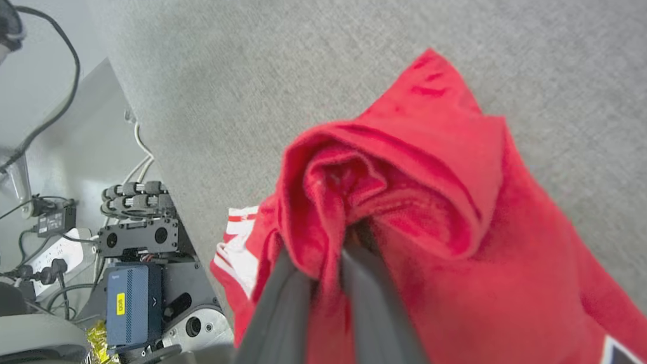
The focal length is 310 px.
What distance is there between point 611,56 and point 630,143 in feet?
0.126

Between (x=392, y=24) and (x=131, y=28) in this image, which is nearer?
(x=392, y=24)

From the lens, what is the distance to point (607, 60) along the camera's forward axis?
128 mm

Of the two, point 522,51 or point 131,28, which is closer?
point 522,51

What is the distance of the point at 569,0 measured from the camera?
0.137 m

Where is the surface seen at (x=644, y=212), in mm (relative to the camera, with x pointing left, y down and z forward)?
(-123, 12, 114)

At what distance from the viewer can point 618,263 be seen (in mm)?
114

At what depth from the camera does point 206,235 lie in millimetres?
204

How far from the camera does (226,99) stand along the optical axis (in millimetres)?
208

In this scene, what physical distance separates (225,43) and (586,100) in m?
0.205

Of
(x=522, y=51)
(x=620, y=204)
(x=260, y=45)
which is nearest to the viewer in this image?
(x=620, y=204)

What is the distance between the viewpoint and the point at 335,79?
17.3 cm

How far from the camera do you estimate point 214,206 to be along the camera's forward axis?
202mm

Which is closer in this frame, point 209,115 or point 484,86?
point 484,86

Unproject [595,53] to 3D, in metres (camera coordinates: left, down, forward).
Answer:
(-0.117, -0.055, 0.130)

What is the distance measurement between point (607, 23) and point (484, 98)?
0.060 metres

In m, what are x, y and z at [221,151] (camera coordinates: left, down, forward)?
(0.067, -0.020, 0.205)

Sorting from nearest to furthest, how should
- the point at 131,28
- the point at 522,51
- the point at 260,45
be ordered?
1. the point at 522,51
2. the point at 260,45
3. the point at 131,28

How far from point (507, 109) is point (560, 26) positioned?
0.045 meters

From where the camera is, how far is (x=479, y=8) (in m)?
0.151

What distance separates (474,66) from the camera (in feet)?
0.480

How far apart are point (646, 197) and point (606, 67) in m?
0.056

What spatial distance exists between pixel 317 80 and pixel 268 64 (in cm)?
3.8
